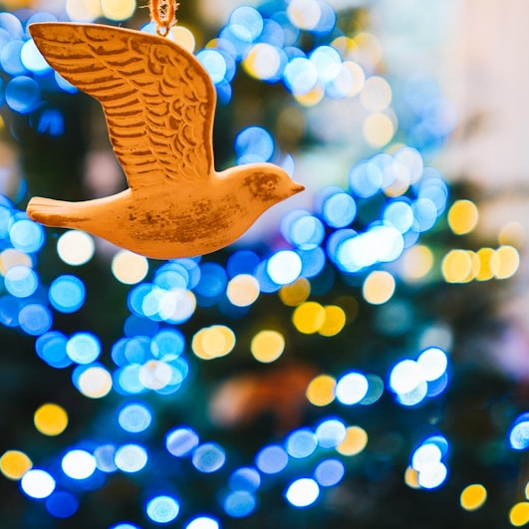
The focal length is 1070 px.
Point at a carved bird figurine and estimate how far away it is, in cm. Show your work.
Position in the image: (155, 146)
Edge pixels: (78, 25), (219, 248)
Apparent span = sqrt((219 - 78)**2 + (248 - 25)**2) = 264 px
True span ~ 10.3 cm
Depth = focal length * true span / apparent span = 1070 * 10.3 / 264 = 41.7 cm
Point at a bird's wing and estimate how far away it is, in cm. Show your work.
Position in the image: (140, 97)
Edge pixels: (65, 23), (212, 170)
Apparent span = sqrt((212 - 65)**2 + (170 - 23)**2) = 208 px
True span ~ 7.7 cm
Depth = focal length * true span / apparent span = 1070 * 7.7 / 208 = 39.6 cm
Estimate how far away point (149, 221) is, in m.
0.43
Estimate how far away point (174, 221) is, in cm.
43.4
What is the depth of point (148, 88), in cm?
39.8
